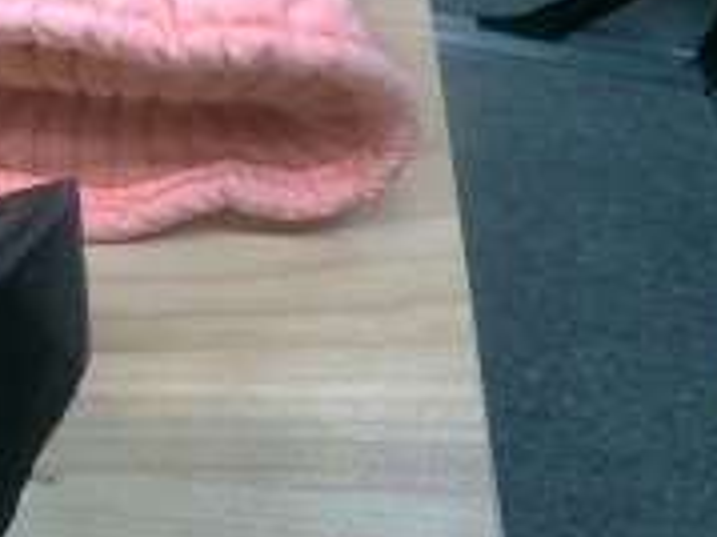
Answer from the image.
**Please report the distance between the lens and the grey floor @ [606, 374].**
roughly 91.5 centimetres

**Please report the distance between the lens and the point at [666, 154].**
roughly 116.7 centimetres

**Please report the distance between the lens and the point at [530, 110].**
roughly 116.9 centimetres

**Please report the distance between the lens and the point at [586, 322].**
roughly 95.3 centimetres

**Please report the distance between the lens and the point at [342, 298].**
roughly 15.0 centimetres

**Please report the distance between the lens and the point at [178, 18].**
roughly 12.0 centimetres

